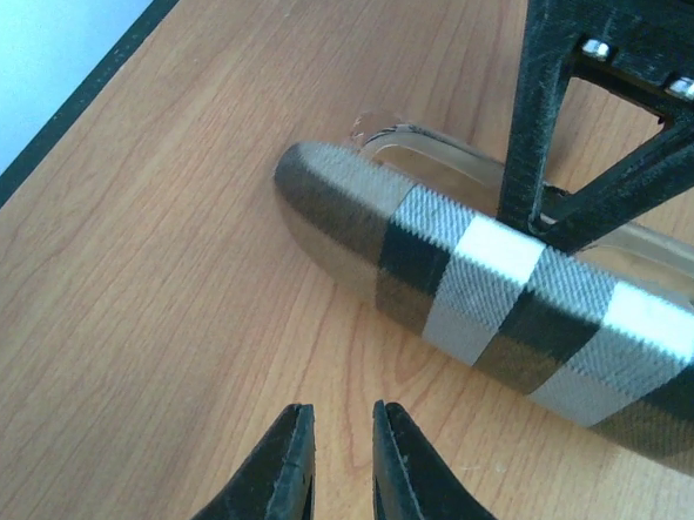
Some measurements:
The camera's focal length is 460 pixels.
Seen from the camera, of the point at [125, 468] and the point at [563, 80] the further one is the point at [125, 468].
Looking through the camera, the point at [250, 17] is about 245mm away.
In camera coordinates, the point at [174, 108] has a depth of 225mm.
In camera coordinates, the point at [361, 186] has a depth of 111mm.
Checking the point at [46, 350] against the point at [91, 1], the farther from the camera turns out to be the point at [91, 1].
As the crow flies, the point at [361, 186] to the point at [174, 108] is 156mm.
